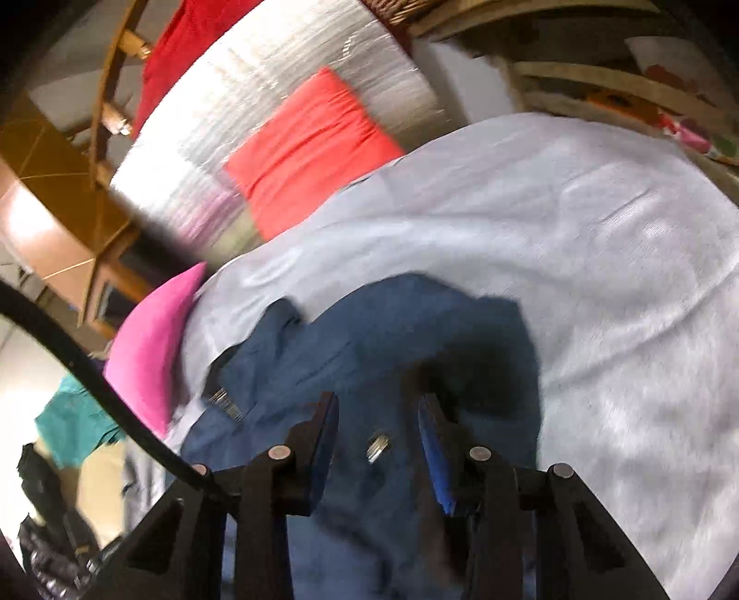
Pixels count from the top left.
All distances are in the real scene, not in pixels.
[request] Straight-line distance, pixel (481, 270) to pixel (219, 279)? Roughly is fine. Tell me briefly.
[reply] I'd say 0.54 meters.
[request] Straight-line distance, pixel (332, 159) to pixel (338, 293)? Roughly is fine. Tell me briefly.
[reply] I'd say 0.37 meters.
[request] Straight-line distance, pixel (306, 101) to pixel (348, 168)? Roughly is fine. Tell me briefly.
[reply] I'd say 0.24 meters.
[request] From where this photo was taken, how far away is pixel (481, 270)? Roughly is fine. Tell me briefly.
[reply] Close to 0.21 meters.
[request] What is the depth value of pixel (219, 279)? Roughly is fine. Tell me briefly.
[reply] That's 0.55 meters.
